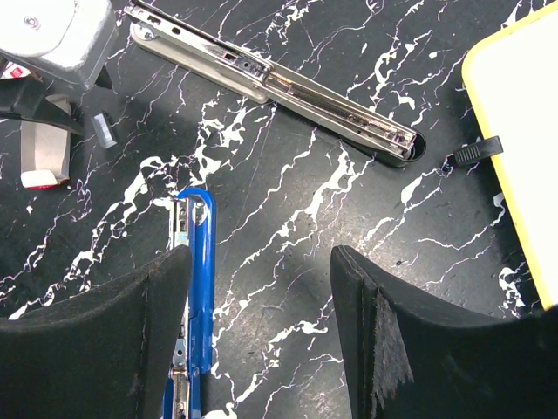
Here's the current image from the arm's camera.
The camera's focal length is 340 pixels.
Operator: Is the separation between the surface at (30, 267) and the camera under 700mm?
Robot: yes
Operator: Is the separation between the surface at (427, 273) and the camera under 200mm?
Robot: no
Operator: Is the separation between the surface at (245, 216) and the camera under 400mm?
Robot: yes
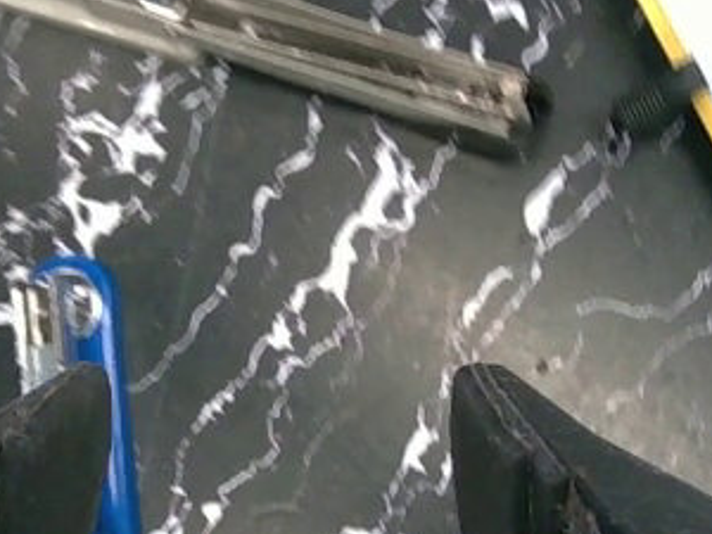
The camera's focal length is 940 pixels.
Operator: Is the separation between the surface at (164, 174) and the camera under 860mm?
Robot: yes
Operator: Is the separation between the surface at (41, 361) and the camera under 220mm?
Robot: no
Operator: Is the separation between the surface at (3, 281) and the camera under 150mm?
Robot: no
